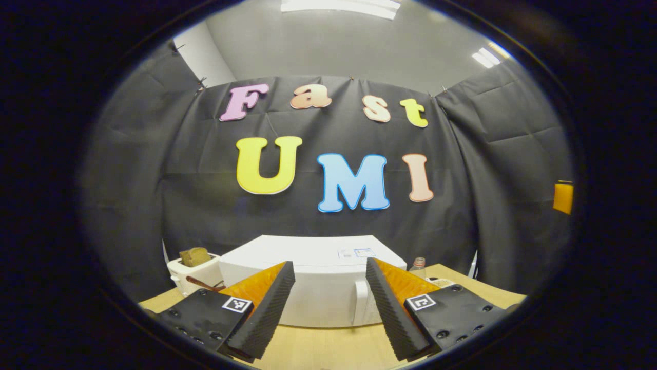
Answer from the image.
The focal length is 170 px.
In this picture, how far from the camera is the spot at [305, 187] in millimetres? 788 mm
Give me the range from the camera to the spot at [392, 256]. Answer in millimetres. 339 mm
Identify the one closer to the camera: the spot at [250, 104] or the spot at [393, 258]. the spot at [393, 258]
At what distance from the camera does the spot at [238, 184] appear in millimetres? 726 mm
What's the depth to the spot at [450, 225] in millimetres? 768 mm
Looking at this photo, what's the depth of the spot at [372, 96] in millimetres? 929 mm
